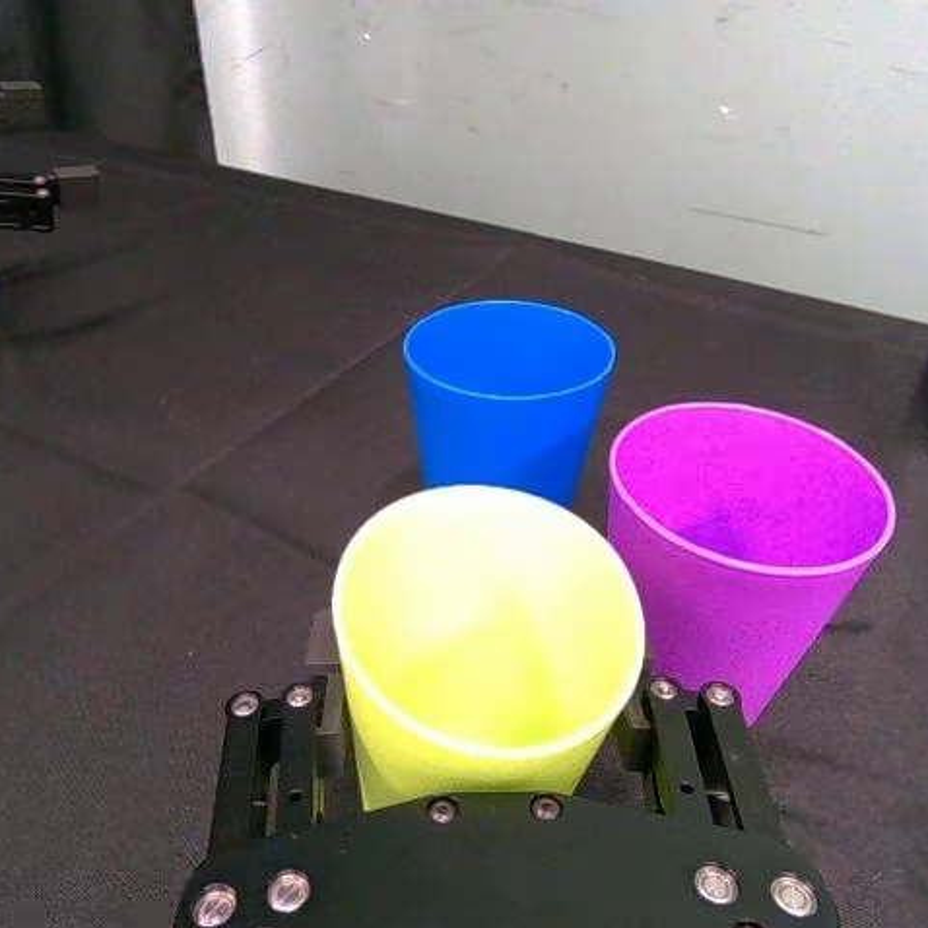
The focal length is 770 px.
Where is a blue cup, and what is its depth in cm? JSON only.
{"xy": [509, 377], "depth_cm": 27.1}
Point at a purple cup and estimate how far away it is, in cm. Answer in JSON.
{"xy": [748, 519], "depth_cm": 21.5}
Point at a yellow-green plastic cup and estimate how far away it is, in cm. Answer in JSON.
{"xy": [488, 612], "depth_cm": 18.5}
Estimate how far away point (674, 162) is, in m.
0.707
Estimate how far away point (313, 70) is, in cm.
90.0
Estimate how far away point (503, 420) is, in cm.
21.2
